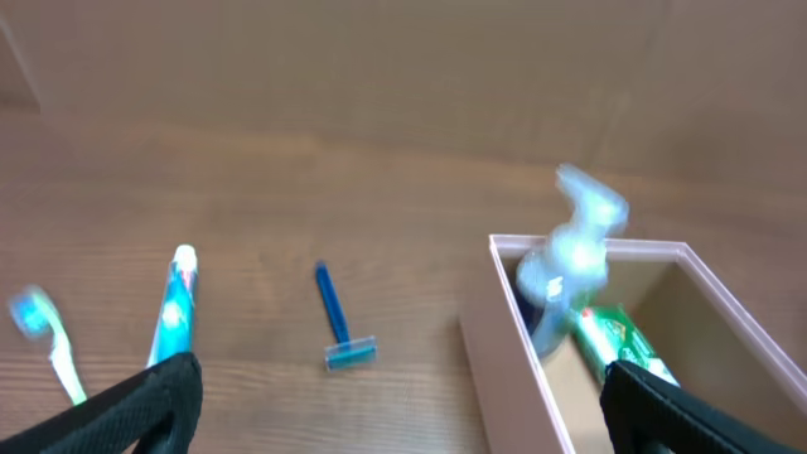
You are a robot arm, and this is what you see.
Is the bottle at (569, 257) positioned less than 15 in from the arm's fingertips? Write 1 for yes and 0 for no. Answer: 1
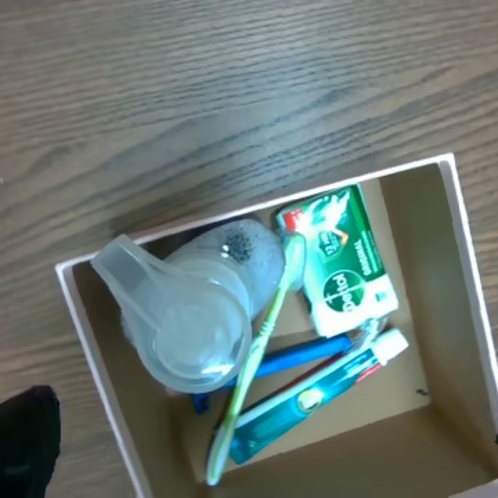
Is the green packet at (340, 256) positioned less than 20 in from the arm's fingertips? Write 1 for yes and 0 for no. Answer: 1
